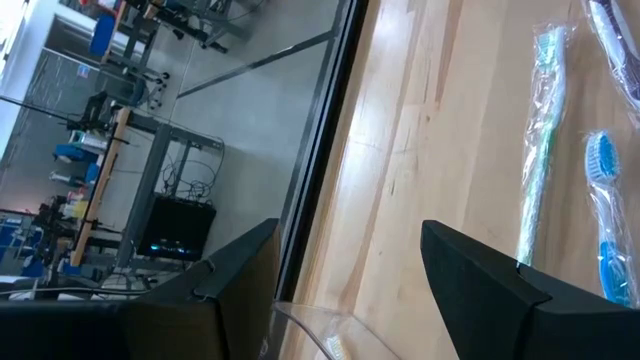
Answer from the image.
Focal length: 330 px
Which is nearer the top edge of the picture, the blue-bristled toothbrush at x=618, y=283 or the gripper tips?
the gripper tips
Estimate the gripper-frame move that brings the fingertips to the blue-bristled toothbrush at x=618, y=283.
right 6.0 inches, down 2.2 inches and forward 2.0 inches
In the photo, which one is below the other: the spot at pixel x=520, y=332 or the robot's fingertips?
the spot at pixel x=520, y=332
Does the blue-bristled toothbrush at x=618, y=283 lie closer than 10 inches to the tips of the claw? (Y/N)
Y
